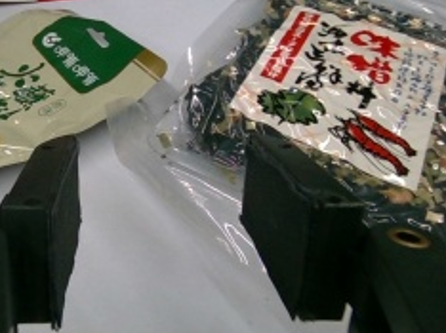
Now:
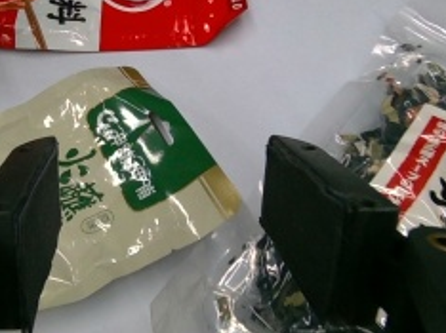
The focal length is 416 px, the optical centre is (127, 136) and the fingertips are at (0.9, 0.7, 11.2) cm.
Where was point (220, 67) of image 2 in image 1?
[138, 3]
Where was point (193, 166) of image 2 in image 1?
[126, 55]
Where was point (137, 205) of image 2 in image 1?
[84, 90]
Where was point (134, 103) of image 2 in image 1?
[72, 26]
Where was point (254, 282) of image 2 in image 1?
[185, 122]
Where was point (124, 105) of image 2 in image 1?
[64, 28]
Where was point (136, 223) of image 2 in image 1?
[84, 101]
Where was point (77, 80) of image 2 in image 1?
[21, 18]
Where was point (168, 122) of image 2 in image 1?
[103, 32]
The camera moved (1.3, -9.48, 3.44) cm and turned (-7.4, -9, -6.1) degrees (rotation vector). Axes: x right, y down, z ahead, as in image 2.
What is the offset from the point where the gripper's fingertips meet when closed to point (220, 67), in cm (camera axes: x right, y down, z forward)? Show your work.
Match in image 1: (138, 3)
Lens distortion: small
Corrected for the turn = (138, 3) rotated by (7.4, 9, 6.1) degrees = (225, -57)
Shift in y = -57 - 67 = -124 px
Pixels from centre = -57 - 136 = -193 px
Depth = (focal length * move down - pixels from centre * move ahead) / shift = (416 * (-9.48) - (-193) * 3.44) / (-124) = (-3943.68 - (-663.92)) / (-124) = -3279.76 / (-124) = 26.4 cm
Right of the camera = (x - centre x) * depth / focal length = (220 - 127) * 26.4 / 416 = 5.9 cm
Down from the camera = (y - centre y) * depth / focal length = (67 - 136) * 26.4 / 416 = -4.4 cm
From the fingertips = (right, down, depth) - fingertips = (5.9, -4.4, 26.4) - (0.9, 0.7, 11.2) = (5.0, -5.1, 15.2) cm
If I closed now, would that point be between the fingertips? no
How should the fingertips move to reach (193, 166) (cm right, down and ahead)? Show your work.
Match in image 1: (126, 55)
Lens distortion: small
Corrected for the turn = (126, 55) rotated by (7.4, 9, 6.1) degrees = (205, 0)
Shift in y = 0 - 166 = -166 px
Pixels from centre = 0 - 136 = -136 px
Depth = (focal length * move down - pixels from centre * move ahead) / shift = (416 * (-9.48) - (-136) * 3.44) / (-166) = (-3943.68 - (-467.84)) / (-166) = -3475.84 / (-166) = 20.9 cm
Right of the camera = (x - centre x) * depth / focal length = (193 - 127) * 20.9 / 416 = 3.3 cm
Down from the camera = (y - centre y) * depth / focal length = (166 - 136) * 20.9 / 416 = 1.5 cm
From the fingertips = (right, down, depth) - fingertips = (3.3, 1.5, 20.9) - (0.9, 0.7, 11.2) = (2.4, 0.8, 9.7) cm
If I closed now, would that point be between the fingertips? no
